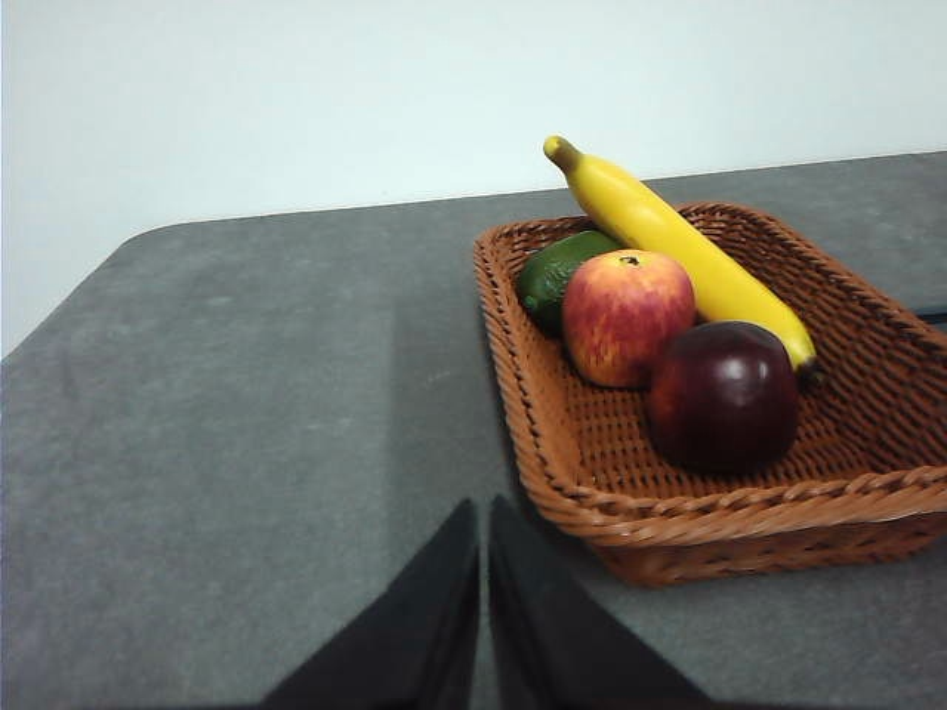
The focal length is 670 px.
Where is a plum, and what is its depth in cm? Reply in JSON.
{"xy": [722, 395], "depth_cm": 26.8}
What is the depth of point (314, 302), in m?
0.509
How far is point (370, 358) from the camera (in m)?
0.432
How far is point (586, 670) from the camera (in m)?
0.071
